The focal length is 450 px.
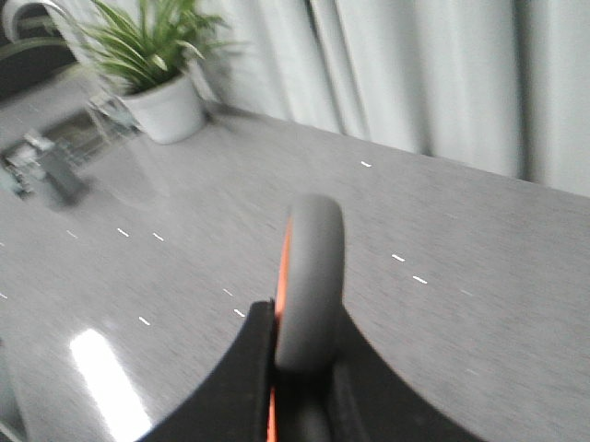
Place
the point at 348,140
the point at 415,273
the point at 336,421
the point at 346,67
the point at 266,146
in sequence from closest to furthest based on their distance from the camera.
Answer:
1. the point at 336,421
2. the point at 415,273
3. the point at 346,67
4. the point at 348,140
5. the point at 266,146

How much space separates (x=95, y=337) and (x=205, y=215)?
26.4 cm

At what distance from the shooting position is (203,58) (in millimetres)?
1050

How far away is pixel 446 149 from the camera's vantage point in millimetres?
691

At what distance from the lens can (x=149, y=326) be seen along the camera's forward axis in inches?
23.67

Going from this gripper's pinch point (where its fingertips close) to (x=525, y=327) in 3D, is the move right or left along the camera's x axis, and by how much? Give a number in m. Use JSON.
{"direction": "right", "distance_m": 0.216}

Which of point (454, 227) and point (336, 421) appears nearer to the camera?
point (336, 421)

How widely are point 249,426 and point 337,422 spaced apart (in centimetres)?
1.7

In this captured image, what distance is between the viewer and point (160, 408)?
489mm

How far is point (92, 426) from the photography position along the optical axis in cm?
49.8

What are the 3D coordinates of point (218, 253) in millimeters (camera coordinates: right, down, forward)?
(-123, 65, 686)

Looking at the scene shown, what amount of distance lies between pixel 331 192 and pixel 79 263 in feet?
1.475

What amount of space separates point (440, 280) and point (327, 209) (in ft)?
1.495

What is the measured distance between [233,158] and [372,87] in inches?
13.94

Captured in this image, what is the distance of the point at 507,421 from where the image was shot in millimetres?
374

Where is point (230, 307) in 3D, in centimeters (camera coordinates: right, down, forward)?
(-8.9, 12.4, 58.5)

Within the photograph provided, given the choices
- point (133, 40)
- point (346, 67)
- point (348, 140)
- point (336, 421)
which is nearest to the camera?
point (336, 421)

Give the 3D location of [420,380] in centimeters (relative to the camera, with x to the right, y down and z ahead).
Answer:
(11.4, 15.9, 42.5)

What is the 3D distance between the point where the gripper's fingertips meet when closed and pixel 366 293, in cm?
42.6

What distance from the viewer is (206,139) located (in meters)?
1.071

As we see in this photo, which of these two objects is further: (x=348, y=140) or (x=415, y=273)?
(x=348, y=140)

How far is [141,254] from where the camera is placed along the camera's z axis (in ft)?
2.459

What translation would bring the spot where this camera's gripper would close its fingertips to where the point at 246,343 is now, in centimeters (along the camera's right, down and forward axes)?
(-1.1, -0.5, -2.7)

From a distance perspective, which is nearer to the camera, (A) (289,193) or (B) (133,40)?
(A) (289,193)

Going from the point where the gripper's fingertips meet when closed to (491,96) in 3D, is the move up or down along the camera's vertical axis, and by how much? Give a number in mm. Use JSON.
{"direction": "up", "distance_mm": 174}

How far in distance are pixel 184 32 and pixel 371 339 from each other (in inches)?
33.30

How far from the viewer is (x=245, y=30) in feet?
3.032
